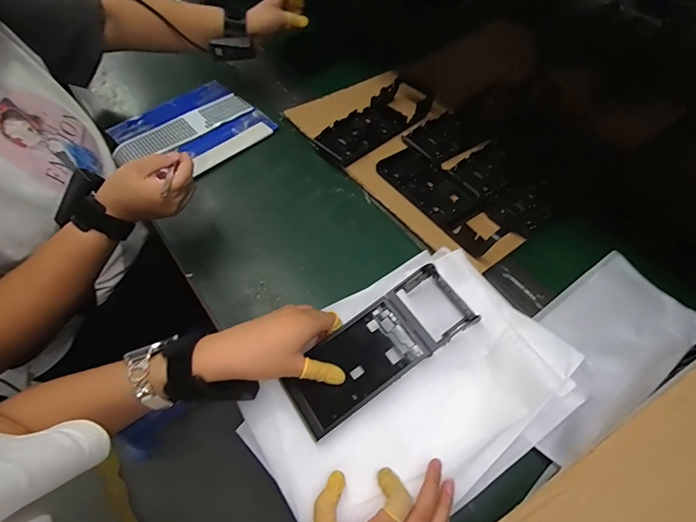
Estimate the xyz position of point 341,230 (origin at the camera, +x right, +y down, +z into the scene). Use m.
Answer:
(-0.009, -0.042, 0.541)

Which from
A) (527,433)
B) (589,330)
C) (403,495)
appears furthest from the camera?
(589,330)

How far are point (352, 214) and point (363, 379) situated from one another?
0.249m

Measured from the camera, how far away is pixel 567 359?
0.373m

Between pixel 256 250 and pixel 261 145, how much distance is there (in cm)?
20.9

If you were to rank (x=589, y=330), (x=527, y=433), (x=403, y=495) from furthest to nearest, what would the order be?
(x=589, y=330), (x=527, y=433), (x=403, y=495)

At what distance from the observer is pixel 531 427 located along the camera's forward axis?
35.6 centimetres

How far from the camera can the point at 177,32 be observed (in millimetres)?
687

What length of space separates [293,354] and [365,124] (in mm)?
426

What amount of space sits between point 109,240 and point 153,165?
0.103 m

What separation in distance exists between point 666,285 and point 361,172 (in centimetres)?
61.7

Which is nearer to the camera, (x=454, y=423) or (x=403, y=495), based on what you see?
(x=403, y=495)

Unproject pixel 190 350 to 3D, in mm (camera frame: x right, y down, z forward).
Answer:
(-136, 78, 341)

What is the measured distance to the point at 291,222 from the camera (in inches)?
21.41

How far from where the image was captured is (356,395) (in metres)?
0.376

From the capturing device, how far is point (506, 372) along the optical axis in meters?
0.376

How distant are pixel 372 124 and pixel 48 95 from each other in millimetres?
451

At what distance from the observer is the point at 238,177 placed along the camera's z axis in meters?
0.590

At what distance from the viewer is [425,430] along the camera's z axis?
369 millimetres

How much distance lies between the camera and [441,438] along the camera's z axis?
14.20 inches

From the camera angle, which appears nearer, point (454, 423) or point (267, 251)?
point (454, 423)

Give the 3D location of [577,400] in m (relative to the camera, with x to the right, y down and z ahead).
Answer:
(0.225, 0.136, 0.366)

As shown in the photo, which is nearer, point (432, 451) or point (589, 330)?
point (432, 451)
